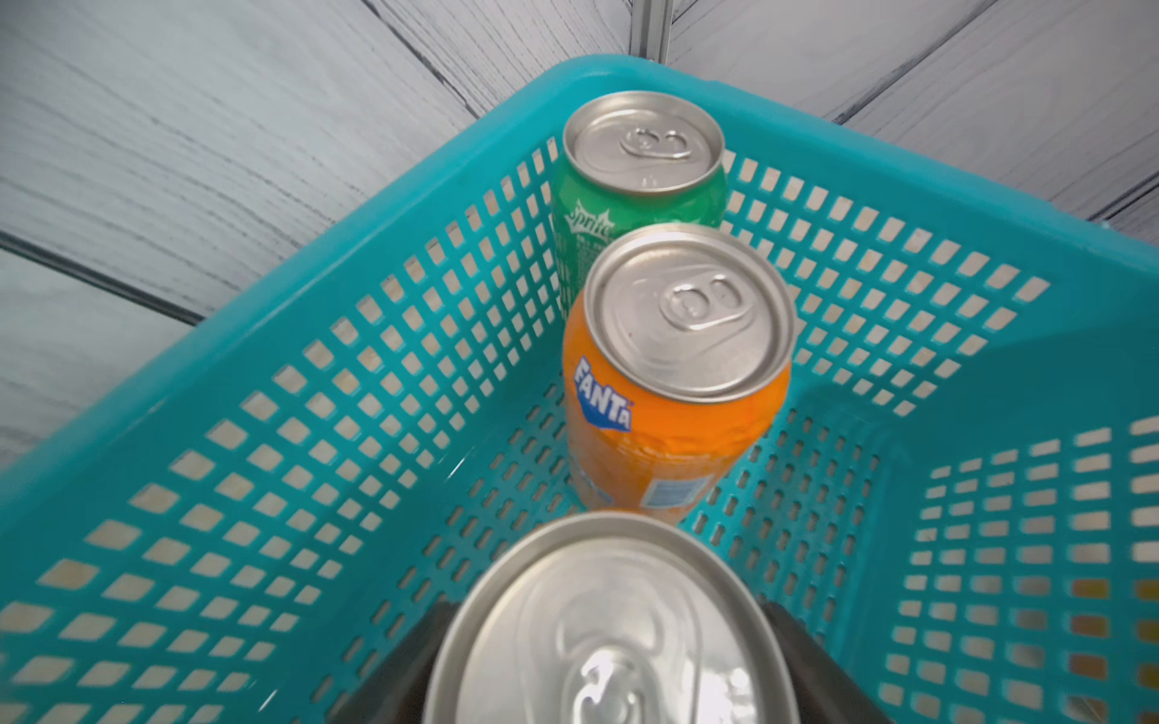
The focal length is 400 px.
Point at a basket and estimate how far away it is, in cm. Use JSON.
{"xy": [295, 486], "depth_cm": 14.0}
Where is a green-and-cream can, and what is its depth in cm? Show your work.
Location: (641, 169)
Endpoints: (553, 205), (726, 194)
Span in pixels = sqrt((726 - 553)**2 + (205 - 194)**2) = 173 px
Real span ~ 5.9 cm
Depth = focal length * real span / span in pixels = 400 * 5.9 / 173 = 13.6 cm
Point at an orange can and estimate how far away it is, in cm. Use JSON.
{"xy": [682, 323], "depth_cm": 9.3}
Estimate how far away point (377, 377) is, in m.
0.151
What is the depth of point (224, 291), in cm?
19.4
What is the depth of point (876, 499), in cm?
19.3
